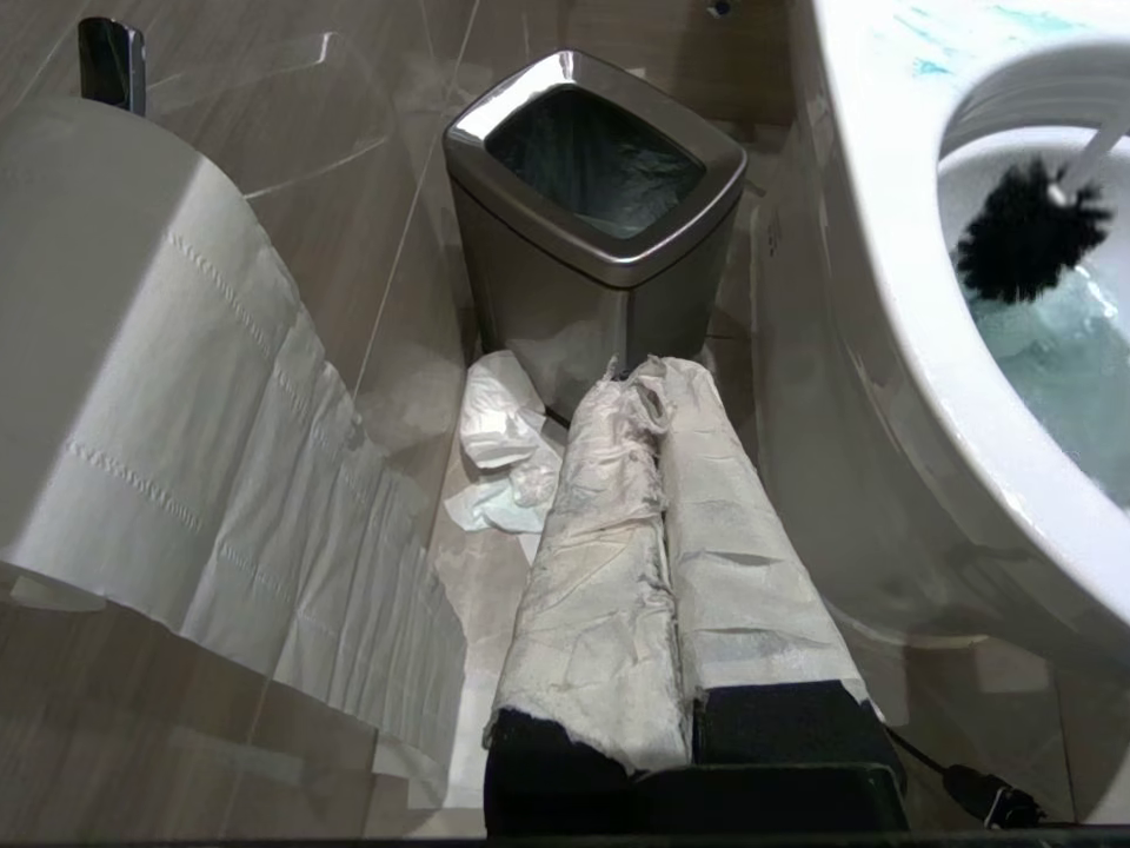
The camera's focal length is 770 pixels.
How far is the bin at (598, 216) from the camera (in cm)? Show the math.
Real span ≈ 27.1 cm
Endpoints: (470, 279), (740, 148)
Span in the image = √((740 − 470)² + (279 − 148)²) = 300 px
Depth = focal length × real span ÷ span in the image = 770 × 27.1 ÷ 300 = 69.6 cm
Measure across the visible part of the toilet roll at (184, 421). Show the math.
Real span ≈ 10.2 cm
Endpoints: (121, 603), (255, 218)
Span in the image = √((255 − 121)² + (603 − 218)²) = 408 px
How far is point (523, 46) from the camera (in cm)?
96.1
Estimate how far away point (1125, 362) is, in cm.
57.2
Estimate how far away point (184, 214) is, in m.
0.178
